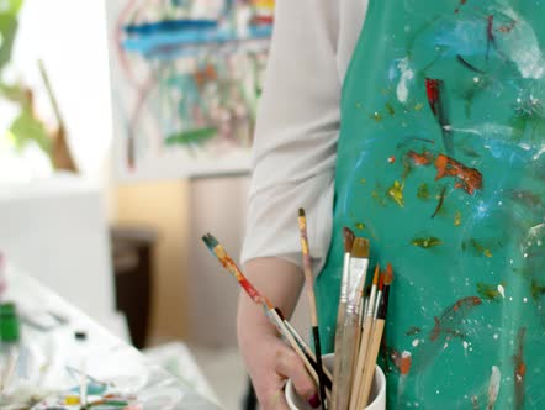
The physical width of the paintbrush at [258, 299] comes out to 0.9 cm.
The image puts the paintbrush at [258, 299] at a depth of 106.3 cm.
